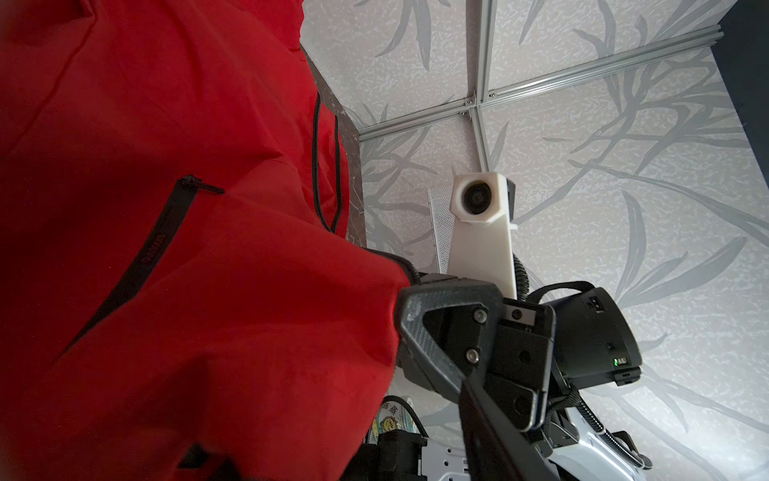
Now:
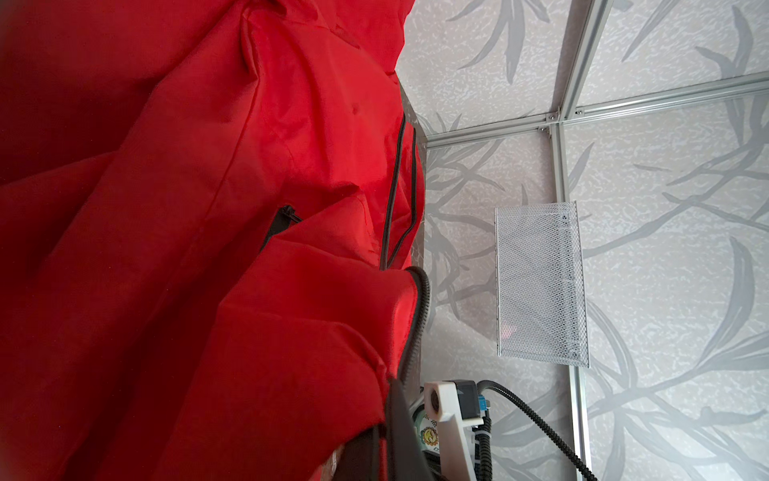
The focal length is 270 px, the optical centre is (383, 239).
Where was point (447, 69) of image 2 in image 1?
[365, 58]
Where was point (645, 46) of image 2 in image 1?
[534, 29]
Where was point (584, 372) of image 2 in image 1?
hidden
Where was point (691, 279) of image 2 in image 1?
[598, 232]
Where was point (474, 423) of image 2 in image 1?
moved
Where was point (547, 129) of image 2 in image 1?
[467, 113]
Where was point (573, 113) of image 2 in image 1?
[487, 96]
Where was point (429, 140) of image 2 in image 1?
[361, 133]
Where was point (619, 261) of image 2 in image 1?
[541, 225]
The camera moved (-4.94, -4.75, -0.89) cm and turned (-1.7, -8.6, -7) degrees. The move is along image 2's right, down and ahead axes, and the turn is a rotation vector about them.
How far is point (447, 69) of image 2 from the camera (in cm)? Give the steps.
Same point in image 1: (365, 58)
Lens distortion: small, but non-square pixels can throw off triangulation
Depth by eye ≈ 65.3 cm
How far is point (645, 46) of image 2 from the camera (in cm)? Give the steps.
Same point in image 1: (534, 29)
Lens distortion: small, but non-square pixels can throw off triangulation
Depth by eye ≈ 56.6 cm
